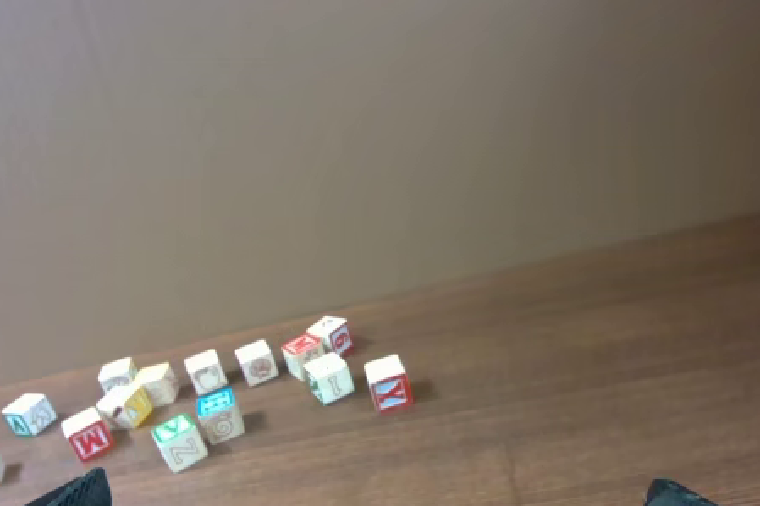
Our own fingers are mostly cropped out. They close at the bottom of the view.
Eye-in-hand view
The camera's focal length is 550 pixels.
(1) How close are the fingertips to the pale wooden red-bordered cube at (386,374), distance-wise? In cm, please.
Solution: 34.0
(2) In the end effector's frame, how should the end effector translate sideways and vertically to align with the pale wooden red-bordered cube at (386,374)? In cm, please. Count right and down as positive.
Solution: 0.7, 16.0
